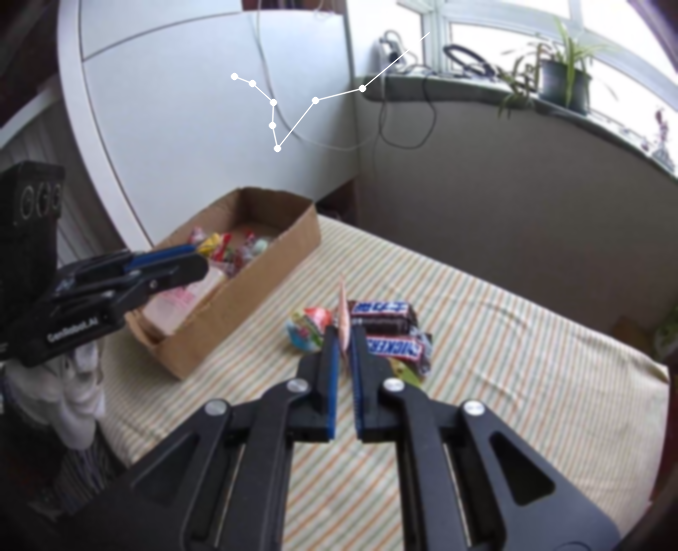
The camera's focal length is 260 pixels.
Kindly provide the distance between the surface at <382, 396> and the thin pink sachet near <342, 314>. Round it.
2 inches
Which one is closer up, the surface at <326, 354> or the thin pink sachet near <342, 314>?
The surface at <326, 354>
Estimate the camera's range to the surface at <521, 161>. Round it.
18 inches
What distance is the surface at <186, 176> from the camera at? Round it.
15 inches
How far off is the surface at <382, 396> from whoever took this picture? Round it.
3 inches
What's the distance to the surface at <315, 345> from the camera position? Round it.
9 inches
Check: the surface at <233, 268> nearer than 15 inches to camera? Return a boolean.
True
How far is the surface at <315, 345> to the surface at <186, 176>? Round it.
15 inches
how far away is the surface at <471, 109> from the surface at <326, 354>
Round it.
24 inches
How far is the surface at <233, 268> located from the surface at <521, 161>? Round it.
24 inches
